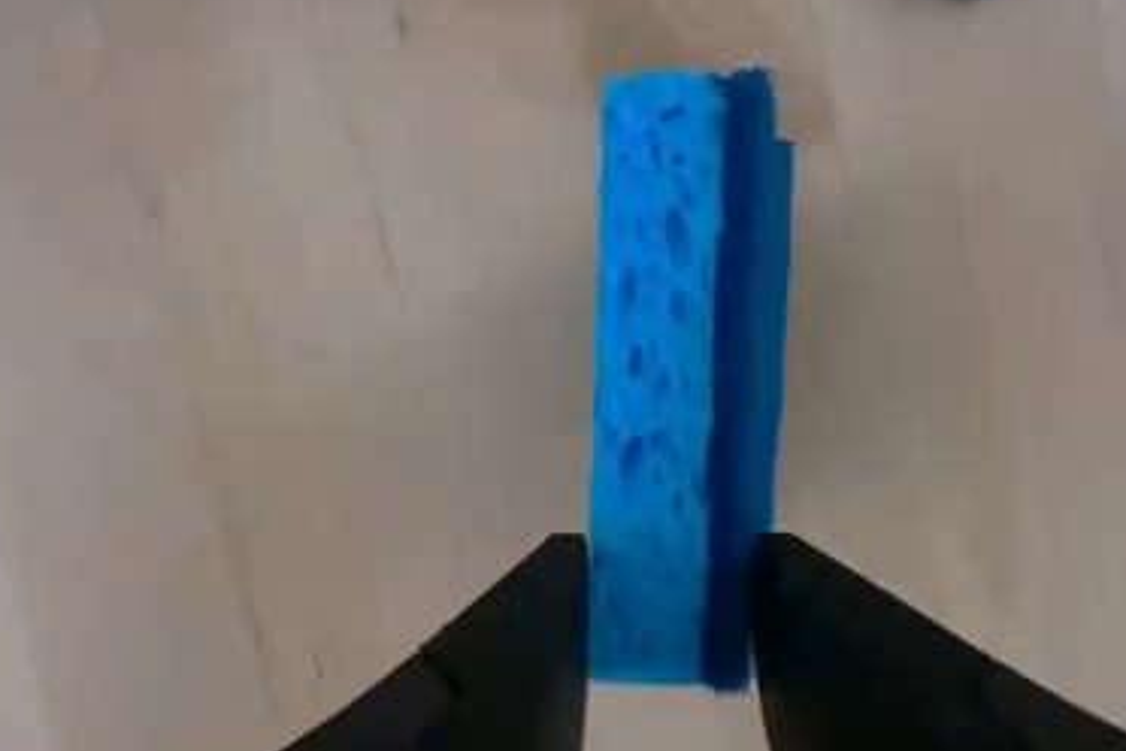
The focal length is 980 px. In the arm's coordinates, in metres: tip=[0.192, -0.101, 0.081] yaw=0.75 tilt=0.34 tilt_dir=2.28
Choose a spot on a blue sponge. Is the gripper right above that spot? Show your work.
Blue sponge: pixel (682, 352)
Going straight down, the gripper lands at: (643, 582)
Offset right in the picture ≈ 0.002 m
Offset up in the picture ≈ 0.026 m
Picture right, in the arm's axes = (cos(yaw), sin(yaw)) = (cos(0.75), sin(0.75)) = (0.732, 0.682)
Picture up, in the arm's axes = (-sin(yaw), cos(yaw)) = (-0.682, 0.732)
Move = offset right × picture right + offset up × picture up = 0.002 × (0.732, 0.682) + 0.026 × (-0.682, 0.732) = (-0.016, 0.020) m
Target = tip + move = (0.192, -0.101) + (-0.016, 0.020) = (0.176, -0.081) m
Length of the move = √((-0.016)² + 0.020²) = 0.026 m
Lined up (within 0.02 m)? 0.026 ≥ 0.02, so no
